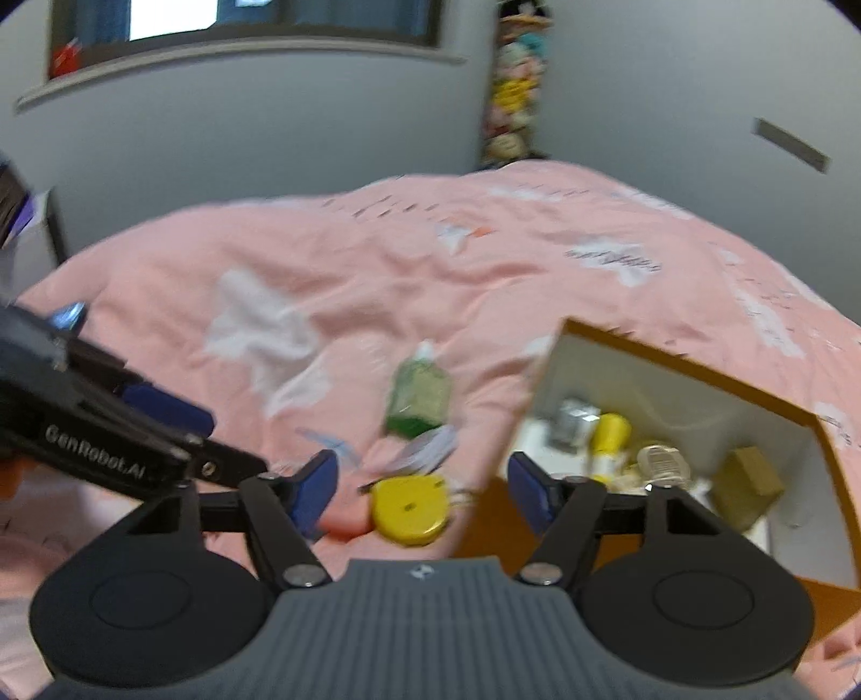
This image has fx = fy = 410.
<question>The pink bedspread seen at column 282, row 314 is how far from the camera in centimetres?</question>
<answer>about 36.4 centimetres</answer>
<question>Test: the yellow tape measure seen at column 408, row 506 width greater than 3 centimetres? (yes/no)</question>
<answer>yes</answer>
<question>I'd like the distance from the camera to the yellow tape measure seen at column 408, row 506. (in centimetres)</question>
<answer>about 26.5 centimetres</answer>
